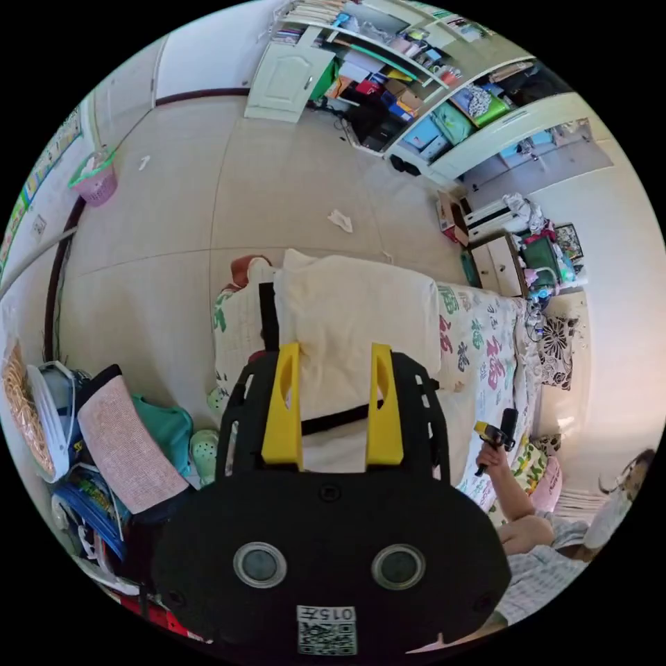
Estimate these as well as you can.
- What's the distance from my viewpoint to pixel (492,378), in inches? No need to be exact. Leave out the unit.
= 22
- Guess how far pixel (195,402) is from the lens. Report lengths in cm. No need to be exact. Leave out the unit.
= 51
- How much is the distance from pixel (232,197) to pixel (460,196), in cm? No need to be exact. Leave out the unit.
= 220
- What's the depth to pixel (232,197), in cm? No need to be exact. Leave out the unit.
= 63
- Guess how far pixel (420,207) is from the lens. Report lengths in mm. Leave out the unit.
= 1158
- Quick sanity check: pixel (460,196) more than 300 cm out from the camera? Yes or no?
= No.
